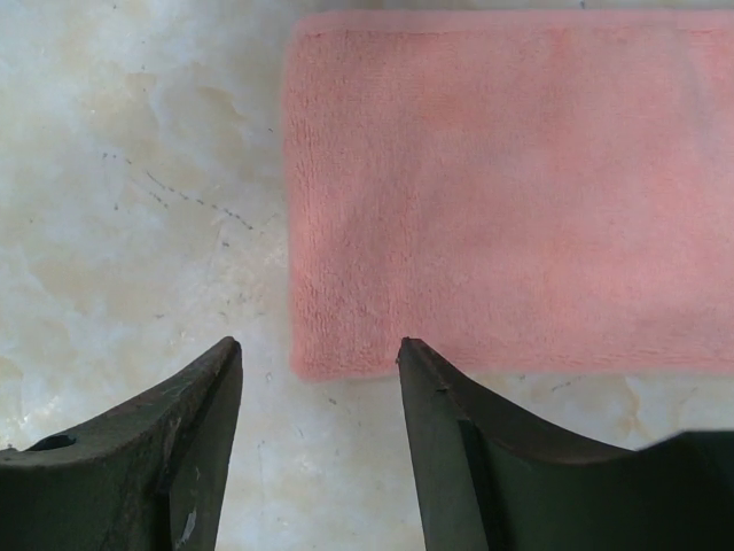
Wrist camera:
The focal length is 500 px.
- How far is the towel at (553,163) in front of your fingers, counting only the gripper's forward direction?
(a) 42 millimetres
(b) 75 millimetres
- (b)
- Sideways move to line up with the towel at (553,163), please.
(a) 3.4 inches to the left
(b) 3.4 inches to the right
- (b)
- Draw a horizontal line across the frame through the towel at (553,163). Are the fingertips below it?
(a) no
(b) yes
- (b)
